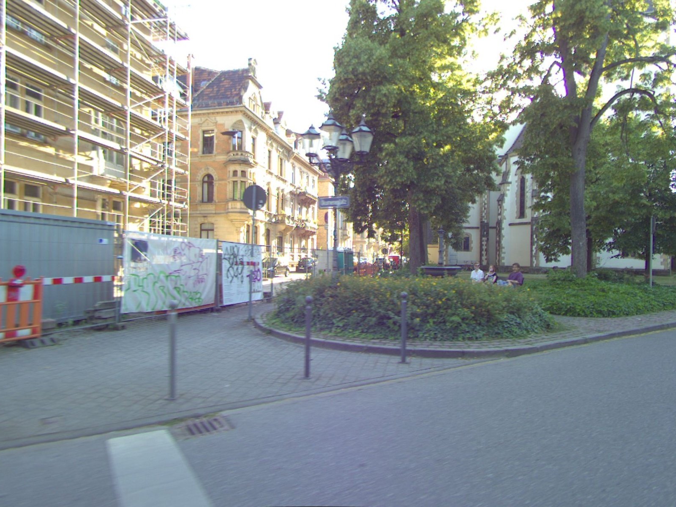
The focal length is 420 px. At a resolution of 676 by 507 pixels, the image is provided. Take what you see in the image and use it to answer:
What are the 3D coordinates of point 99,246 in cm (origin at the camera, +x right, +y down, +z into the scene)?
(-536, -15, 910)

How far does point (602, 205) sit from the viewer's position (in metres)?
20.6

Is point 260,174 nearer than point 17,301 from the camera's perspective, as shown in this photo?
No

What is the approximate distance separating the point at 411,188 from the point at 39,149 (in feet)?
51.0

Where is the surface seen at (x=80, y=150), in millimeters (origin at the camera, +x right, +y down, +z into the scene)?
(-12208, -4672, 19133)

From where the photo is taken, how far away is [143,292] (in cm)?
891

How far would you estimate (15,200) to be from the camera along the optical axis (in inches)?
636

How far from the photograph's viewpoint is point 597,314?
11441mm

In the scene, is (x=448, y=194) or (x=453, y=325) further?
(x=448, y=194)

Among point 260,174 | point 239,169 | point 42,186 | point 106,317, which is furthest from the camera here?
point 260,174

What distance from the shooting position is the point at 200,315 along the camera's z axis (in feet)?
33.8

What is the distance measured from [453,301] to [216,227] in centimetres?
3016

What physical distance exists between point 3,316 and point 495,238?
145 feet

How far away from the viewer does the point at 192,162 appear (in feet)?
117

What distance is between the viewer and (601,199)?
865 inches

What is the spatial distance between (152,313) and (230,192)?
26.0 metres

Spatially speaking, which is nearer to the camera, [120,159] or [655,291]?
[655,291]

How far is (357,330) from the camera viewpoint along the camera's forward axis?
25.1 feet

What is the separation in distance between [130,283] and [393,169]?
946cm

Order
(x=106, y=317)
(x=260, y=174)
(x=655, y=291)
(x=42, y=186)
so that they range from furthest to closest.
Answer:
(x=260, y=174), (x=42, y=186), (x=655, y=291), (x=106, y=317)

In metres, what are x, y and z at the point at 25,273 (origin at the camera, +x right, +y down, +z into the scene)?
(-5.84, 0.36, 7.49)

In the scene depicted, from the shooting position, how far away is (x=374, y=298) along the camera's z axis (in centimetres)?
809

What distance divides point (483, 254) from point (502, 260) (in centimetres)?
382
